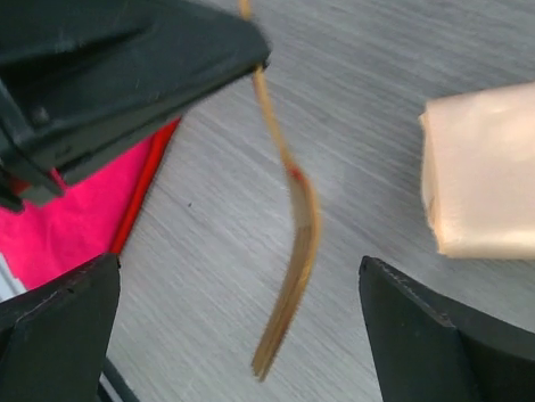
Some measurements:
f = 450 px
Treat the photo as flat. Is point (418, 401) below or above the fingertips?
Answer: below
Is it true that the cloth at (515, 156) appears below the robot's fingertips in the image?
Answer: no
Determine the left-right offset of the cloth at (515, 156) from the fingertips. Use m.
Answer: right: 0.123 meters
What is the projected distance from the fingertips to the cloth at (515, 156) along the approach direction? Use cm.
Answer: about 6.5 centimeters
